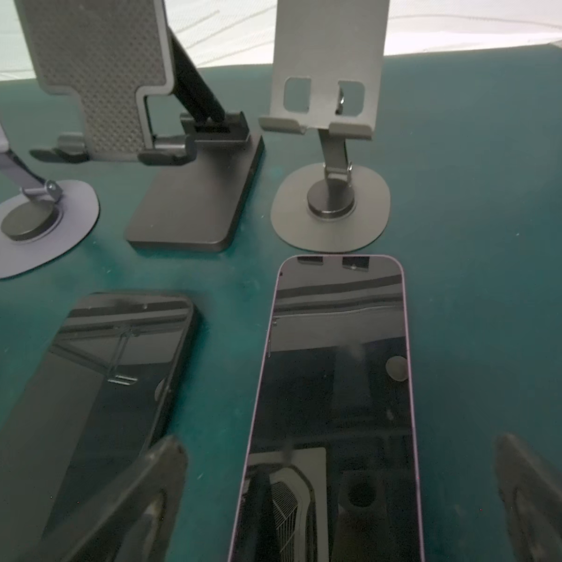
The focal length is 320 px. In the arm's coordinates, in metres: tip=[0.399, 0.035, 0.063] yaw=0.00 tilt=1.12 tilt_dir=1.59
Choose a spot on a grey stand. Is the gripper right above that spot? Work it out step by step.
Grey stand: at (107, 53)
Where the gripper would land: (331, 482)
Error right in the image ≈ -0.102 m
Error up in the image ≈ 0.147 m
Image right, in the arm's axes = (cos(yaw), sin(yaw)) = (cos(0.00), sin(0.00)) = (1.000, 0.000)
Image up, in the arm's axes = (-sin(yaw), cos(yaw)) = (0.000, 1.000)
Move = error right × image right + error up × image up = -0.102 × (1.000, 0.000) + 0.147 × (0.000, 1.000) = (-0.102, 0.147) m
Goal = tip + move = (0.399, 0.035) + (-0.102, 0.147) = (0.297, 0.182) m
Length of the move = √((-0.102)² + 0.147²) = 0.179 m
Lined up (within 0.02 m)? 0.179 ≥ 0.02, so no
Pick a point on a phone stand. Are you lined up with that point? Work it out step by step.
Phone stand: at (332, 200)
Where the gripper would land: (331, 482)
Error right in the image ≈ 0.001 m
Error up in the image ≈ 0.161 m
Image right, in the arm's axes = (cos(yaw), sin(yaw)) = (cos(0.00), sin(0.00)) = (1.000, 0.000)
Image up, in the arm's axes = (-sin(yaw), cos(yaw)) = (0.000, 1.000)
Move = error right × image right + error up × image up = 0.001 × (1.000, 0.000) + 0.161 × (0.000, 1.000) = (0.001, 0.161) m
Goal = tip + move = (0.399, 0.035) + (0.001, 0.161) = (0.400, 0.196) m
Length of the move = √(0.001² + 0.161²) = 0.161 m
Lined up (within 0.02 m)? 0.161 ≥ 0.02, so no
